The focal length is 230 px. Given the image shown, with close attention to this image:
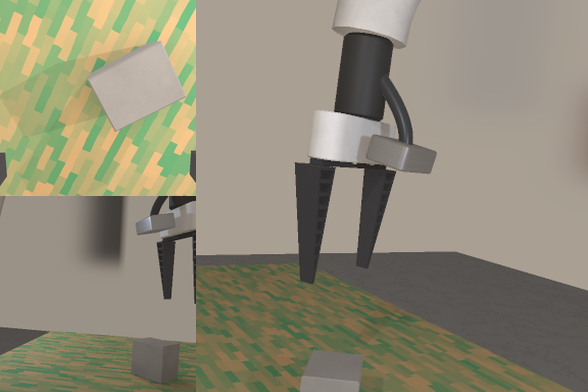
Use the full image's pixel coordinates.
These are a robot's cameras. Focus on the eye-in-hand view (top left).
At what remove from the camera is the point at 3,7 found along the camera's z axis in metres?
0.241

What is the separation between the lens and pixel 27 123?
0.264 meters

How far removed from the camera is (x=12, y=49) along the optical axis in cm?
24.9

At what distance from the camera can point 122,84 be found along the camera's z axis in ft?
0.624

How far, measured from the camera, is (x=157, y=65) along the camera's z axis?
18.7 centimetres

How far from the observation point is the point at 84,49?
24.8 cm

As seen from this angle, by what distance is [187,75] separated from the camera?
0.826 ft

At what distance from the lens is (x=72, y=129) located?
0.265m

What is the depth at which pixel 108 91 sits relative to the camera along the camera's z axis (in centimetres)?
19.1
